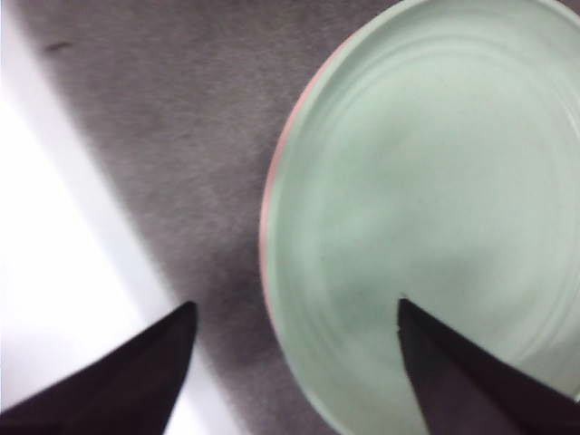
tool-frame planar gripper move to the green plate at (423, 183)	right 6cm; up 2cm
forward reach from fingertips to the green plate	9cm
